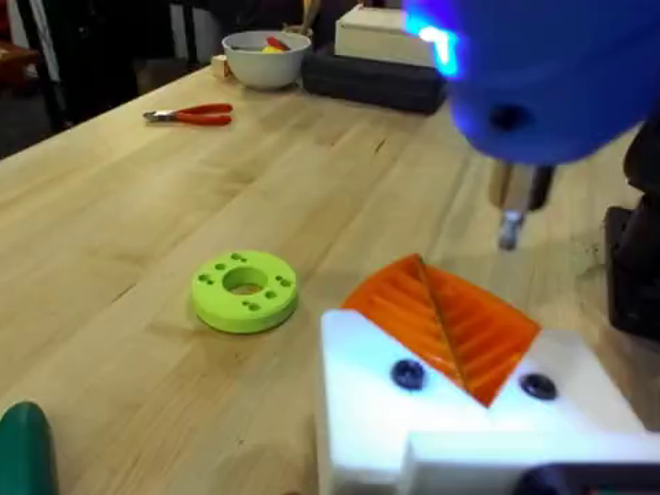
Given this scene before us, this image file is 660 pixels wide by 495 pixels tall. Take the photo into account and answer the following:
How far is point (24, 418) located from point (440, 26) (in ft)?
1.054

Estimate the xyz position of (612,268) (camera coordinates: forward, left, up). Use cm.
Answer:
(47.1, -25.5, -1.9)

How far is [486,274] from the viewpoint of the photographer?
0.472 meters

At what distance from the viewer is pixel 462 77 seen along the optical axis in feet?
0.270

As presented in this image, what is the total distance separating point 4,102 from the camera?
10.648 ft

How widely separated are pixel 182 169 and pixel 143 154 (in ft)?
0.234

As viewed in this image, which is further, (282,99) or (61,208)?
(282,99)

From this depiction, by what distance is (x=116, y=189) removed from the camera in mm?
571

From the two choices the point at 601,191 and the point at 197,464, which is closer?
the point at 197,464

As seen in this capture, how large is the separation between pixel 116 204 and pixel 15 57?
1.150 meters

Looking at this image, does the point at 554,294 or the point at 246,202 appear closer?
the point at 554,294

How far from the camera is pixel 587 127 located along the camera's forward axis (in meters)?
0.081

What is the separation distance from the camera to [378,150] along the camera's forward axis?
685 mm

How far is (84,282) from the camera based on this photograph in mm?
433

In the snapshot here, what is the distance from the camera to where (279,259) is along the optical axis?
0.439 metres

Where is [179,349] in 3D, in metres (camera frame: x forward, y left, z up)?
(0.375, 0.115, -0.078)

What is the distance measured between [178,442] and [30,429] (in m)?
0.086

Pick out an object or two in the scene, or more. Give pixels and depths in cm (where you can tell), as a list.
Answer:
- white holder [465,411]
- vegetable [24,450]: 27.0 cm
